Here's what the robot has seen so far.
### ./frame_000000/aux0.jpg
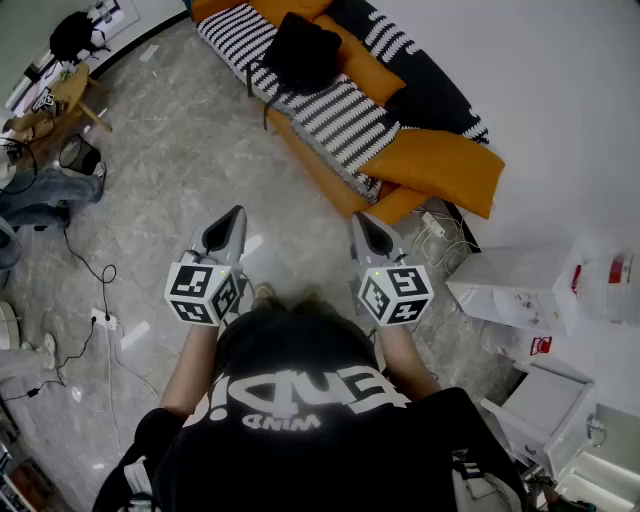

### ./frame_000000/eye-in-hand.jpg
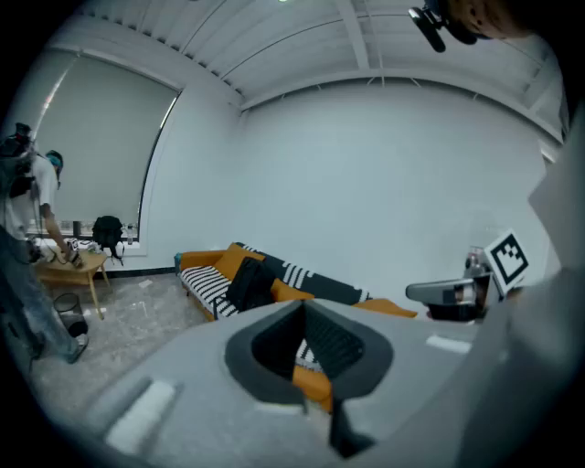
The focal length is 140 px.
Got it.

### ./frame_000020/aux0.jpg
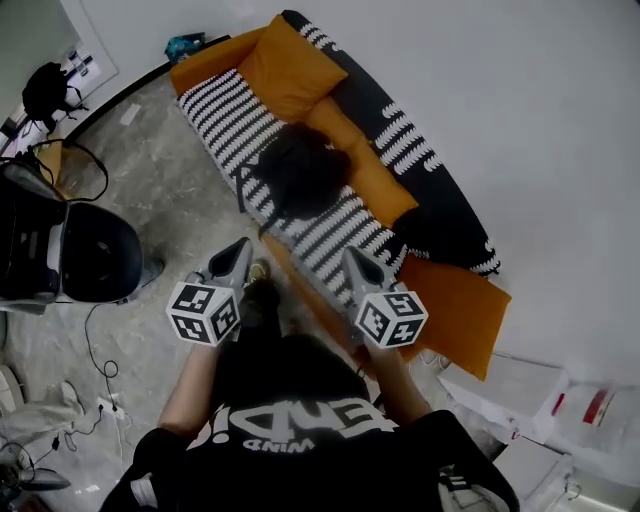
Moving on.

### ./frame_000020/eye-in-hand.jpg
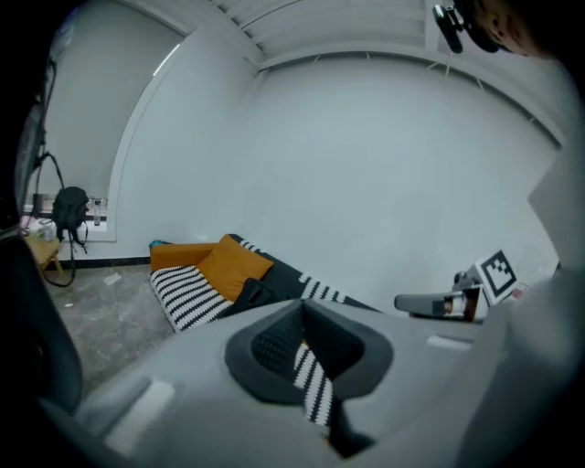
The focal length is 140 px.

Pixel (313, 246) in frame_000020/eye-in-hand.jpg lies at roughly 0.94 metres from the camera.
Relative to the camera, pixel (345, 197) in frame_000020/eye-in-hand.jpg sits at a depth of 0.85 metres.
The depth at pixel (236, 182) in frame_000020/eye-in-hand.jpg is 1.27 metres.
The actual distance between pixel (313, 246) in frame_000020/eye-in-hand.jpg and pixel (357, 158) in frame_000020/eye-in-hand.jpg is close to 0.67 metres.
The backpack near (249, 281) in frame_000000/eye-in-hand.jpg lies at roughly 0.83 metres from the camera.
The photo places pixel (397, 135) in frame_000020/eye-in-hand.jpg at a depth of 0.69 metres.
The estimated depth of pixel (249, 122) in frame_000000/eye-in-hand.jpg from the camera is 1.81 metres.
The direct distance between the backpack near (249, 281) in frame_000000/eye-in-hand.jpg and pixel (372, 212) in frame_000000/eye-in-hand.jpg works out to 1.05 metres.
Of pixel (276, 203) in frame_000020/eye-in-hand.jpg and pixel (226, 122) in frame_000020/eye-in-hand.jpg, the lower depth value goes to pixel (276, 203) in frame_000020/eye-in-hand.jpg.
